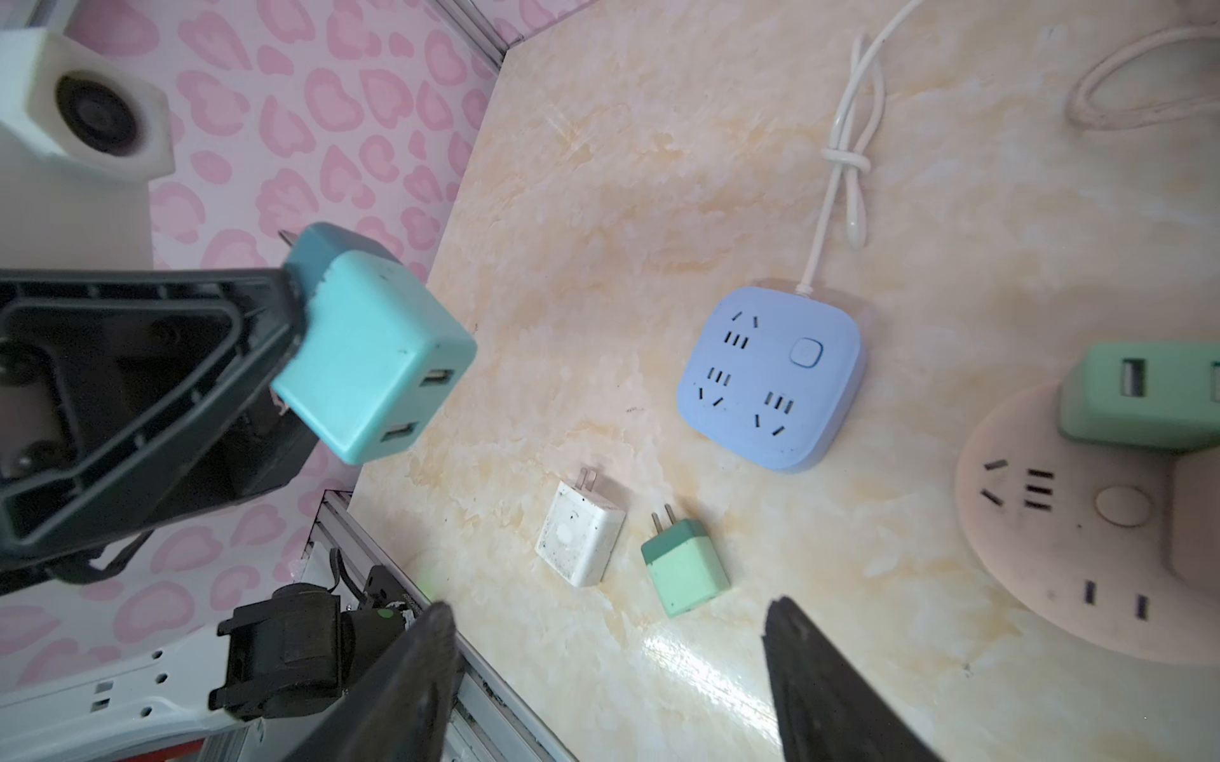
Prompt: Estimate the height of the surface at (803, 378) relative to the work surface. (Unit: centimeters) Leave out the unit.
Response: 3.2

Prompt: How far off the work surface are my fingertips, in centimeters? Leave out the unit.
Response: 19.9

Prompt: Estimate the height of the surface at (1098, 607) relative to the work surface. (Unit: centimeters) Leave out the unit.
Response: 2.9

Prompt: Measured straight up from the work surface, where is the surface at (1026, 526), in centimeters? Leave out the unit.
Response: 2.9

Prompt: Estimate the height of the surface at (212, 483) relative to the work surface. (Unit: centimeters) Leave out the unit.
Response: 24.7

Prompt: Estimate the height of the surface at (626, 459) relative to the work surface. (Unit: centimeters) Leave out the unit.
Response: 0.0

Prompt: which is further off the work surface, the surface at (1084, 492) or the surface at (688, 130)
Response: surface at (1084, 492)

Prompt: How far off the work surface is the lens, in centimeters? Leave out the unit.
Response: 28.3

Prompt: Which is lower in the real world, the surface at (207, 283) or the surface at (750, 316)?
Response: surface at (750, 316)

